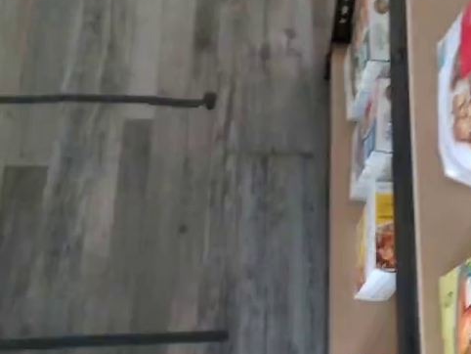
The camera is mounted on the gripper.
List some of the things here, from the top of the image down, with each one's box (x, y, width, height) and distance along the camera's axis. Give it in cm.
small white box: [343, 46, 15, 75]; 108.7 cm
small white box: [364, 78, 29, 103]; 86.3 cm
small white box: [350, 124, 22, 77]; 96.4 cm
small white box: [355, 182, 41, 119]; 86.8 cm

